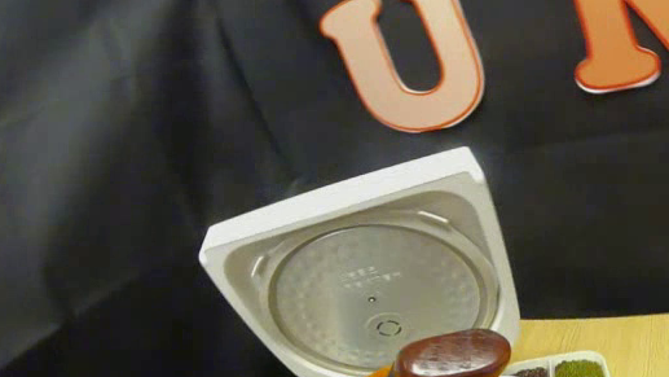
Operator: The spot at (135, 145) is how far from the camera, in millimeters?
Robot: 790 mm
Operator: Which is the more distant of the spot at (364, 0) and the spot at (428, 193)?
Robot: the spot at (364, 0)
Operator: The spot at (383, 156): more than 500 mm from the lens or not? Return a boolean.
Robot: true
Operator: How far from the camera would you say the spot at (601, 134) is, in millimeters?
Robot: 511 mm
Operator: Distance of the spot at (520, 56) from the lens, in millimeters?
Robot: 556 mm
